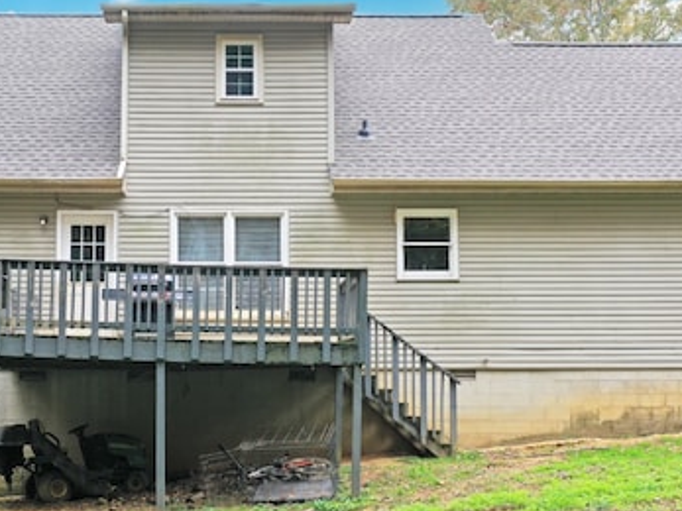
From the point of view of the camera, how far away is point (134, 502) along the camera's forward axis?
9.64m

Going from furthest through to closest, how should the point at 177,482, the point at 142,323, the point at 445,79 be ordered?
1. the point at 445,79
2. the point at 177,482
3. the point at 142,323

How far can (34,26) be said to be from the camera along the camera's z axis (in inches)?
572

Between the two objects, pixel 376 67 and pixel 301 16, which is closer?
pixel 301 16

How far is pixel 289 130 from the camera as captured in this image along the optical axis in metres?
11.6

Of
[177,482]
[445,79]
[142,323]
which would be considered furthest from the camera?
[445,79]

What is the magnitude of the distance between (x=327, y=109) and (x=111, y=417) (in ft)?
17.0

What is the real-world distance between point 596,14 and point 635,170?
13739mm

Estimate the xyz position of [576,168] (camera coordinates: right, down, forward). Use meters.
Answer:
(3.23, -1.20, 11.62)

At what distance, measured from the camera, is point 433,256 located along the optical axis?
11.6 meters

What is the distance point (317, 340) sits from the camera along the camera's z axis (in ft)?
29.7

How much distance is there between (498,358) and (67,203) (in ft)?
20.5

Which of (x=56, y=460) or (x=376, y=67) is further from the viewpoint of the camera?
(x=376, y=67)

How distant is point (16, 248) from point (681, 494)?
27.8 feet

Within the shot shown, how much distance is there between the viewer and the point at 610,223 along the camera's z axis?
1176 centimetres

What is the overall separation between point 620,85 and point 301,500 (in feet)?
28.5

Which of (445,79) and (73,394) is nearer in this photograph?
(73,394)

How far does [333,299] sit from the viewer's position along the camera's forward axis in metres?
9.82

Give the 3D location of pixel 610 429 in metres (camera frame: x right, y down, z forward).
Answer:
(3.67, 2.38, 11.58)

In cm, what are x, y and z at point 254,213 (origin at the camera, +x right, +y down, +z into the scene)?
(-119, -58, 1139)

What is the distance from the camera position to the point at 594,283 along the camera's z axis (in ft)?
38.4

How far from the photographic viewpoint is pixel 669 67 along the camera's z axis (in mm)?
14258

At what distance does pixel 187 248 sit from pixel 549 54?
736 centimetres
